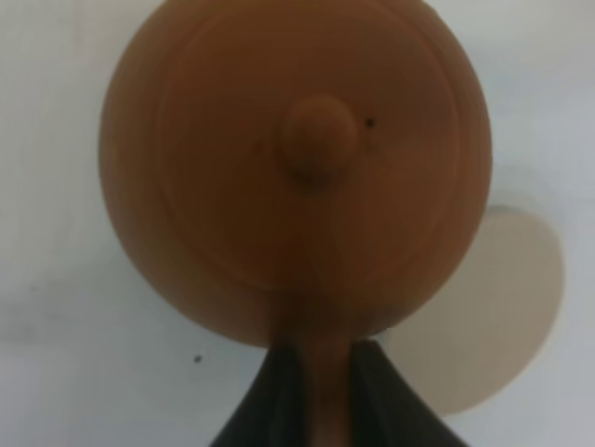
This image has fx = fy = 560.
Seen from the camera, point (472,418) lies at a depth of 31.4 cm.
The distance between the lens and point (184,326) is 21.1 cm.
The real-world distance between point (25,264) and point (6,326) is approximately 2.1 cm.
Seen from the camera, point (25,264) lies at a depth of 17.7 cm.
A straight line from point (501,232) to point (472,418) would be 11.3 cm long.
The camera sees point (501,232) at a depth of 26.7 cm.
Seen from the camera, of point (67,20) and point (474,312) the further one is point (474,312).
